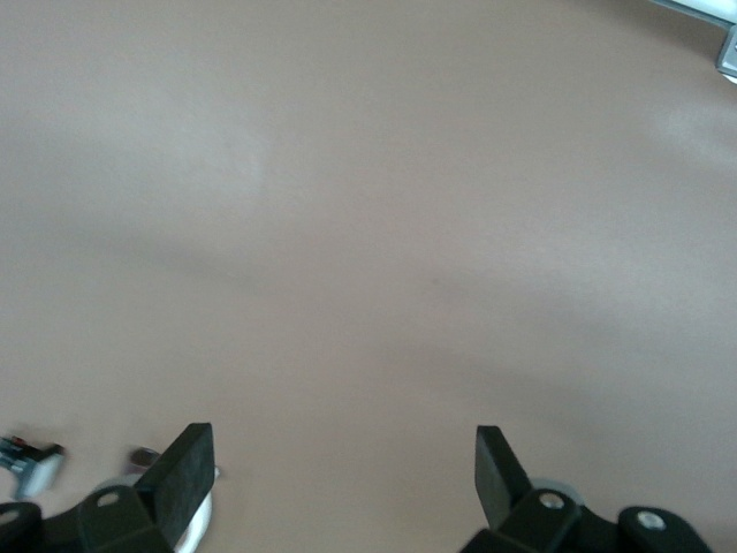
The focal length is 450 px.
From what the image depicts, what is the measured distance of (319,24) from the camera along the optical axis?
0.42m

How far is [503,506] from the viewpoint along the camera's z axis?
0.12m

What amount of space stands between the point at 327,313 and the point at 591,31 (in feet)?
1.21

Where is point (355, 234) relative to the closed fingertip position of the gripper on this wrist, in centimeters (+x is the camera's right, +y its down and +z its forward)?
(-0.6, -10.9, 27.9)

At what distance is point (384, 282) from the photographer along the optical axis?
450 millimetres

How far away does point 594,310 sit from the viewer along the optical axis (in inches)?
17.77

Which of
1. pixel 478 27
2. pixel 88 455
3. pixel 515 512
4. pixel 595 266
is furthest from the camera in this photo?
pixel 88 455

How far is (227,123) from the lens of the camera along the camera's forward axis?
43.0cm

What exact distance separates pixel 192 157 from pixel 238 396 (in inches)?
9.74

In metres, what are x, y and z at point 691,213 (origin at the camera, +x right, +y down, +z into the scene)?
(0.316, -0.067, 0.437)

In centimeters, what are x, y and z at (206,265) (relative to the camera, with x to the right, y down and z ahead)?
(-16.7, -1.6, 44.9)

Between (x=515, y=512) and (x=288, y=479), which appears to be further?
(x=288, y=479)

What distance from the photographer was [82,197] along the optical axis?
441mm

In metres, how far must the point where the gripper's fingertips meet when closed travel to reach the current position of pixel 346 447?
0.33

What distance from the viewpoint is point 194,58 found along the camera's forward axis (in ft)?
1.38

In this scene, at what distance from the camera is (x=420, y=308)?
1.485ft

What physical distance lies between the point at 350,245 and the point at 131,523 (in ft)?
1.19

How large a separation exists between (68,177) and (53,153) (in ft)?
0.09

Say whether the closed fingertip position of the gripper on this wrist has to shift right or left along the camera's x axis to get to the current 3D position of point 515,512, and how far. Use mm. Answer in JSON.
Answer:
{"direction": "right", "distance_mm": 44}

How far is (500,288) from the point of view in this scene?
44.9 cm

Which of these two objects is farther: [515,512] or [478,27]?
[478,27]

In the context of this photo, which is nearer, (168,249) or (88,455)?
(168,249)

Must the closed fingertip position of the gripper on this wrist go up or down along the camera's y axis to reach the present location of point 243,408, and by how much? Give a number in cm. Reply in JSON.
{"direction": "down", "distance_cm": 7.2}

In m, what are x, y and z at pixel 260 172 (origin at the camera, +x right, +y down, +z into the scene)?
(-0.109, -0.107, 0.436)

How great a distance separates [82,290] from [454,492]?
444 mm

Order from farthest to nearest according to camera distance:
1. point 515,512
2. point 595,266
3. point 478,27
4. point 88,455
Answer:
point 88,455 > point 595,266 > point 478,27 > point 515,512

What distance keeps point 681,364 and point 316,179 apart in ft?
1.38
